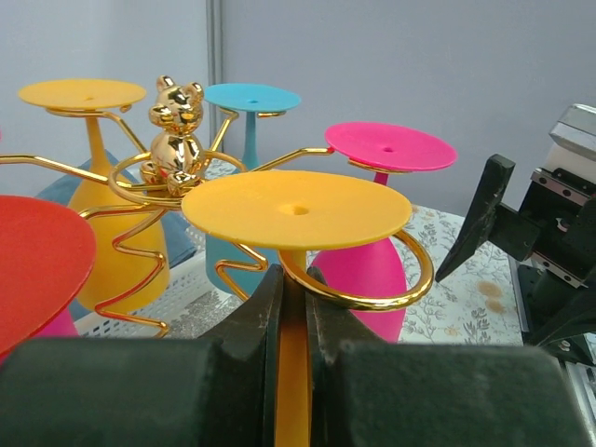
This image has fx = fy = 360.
**Depth comparison between the spot at (259, 312) and the spot at (496, 168): which is farther?**
The spot at (496, 168).

**Give me the depth of the spot at (131, 116).**
0.688m.

**I want the one farther from the camera, the spot at (119, 50) or the spot at (63, 104).**
The spot at (119, 50).

